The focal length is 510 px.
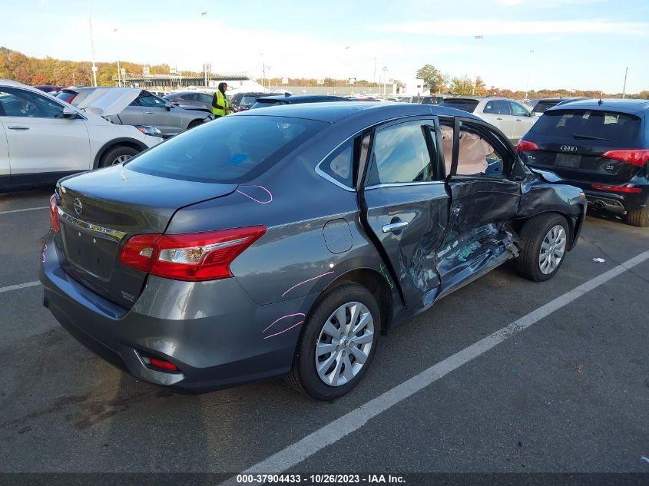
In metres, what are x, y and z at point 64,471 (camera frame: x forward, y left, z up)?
(2.38, 1.22, -1.07)

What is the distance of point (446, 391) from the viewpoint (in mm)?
3145

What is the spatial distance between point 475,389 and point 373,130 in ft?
5.72

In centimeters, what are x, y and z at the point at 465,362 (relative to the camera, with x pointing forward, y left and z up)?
(350, -97, -83)

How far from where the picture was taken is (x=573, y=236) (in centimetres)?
536

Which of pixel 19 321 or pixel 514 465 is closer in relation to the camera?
pixel 514 465

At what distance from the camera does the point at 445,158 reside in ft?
12.4

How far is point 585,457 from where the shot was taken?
2.60 metres

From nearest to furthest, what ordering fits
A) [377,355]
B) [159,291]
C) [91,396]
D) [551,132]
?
[159,291] → [91,396] → [377,355] → [551,132]

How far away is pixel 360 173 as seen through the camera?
3.04m

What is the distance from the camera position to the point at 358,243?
2863 mm

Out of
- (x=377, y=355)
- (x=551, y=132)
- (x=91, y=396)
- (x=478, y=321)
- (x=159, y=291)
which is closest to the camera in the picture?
(x=159, y=291)

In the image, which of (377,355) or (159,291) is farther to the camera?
(377,355)

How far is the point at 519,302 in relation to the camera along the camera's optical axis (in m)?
4.59

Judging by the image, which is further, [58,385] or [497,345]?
[497,345]

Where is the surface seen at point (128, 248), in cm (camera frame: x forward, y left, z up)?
(239, 92, -3)

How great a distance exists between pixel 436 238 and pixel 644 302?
246cm

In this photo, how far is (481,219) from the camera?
13.8 ft

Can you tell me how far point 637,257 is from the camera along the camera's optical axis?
6070mm

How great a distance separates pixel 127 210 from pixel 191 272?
462 millimetres

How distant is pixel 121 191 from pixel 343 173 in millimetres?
1220

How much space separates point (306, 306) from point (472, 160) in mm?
2513

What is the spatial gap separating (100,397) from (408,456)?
5.83 ft
